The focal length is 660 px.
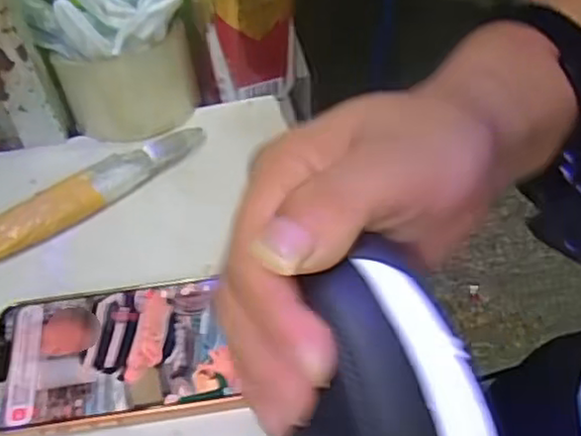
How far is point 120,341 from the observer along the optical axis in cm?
35.7

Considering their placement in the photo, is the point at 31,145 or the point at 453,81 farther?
the point at 31,145

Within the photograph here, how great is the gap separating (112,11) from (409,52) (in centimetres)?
191.1

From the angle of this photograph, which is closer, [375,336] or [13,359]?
[375,336]

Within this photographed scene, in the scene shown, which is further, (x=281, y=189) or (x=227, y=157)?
(x=227, y=157)

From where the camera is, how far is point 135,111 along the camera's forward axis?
1.614 ft

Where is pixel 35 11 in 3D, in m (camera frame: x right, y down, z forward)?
(-0.171, -0.138, 0.454)

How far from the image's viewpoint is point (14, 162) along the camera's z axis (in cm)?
47.0

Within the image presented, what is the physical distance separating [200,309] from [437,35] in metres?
2.071

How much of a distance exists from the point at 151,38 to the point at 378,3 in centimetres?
182.1

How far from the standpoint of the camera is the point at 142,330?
0.360 metres

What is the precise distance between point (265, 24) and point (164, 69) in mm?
87

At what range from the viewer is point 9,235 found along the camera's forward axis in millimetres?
407

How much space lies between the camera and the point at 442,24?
7.320ft

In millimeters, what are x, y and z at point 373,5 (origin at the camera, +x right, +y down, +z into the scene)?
(265, -670, 2126)

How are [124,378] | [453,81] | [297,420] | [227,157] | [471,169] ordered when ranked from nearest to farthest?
1. [297,420]
2. [471,169]
3. [453,81]
4. [124,378]
5. [227,157]

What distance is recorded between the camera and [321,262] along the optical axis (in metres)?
0.189

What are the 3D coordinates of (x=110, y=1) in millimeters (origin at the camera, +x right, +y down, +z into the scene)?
(-120, -143, 449)

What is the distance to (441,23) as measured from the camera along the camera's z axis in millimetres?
2217

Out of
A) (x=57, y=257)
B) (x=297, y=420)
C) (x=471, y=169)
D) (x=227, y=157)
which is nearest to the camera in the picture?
(x=297, y=420)

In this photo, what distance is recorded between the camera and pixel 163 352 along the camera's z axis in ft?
1.150

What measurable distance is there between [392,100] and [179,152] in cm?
25.9
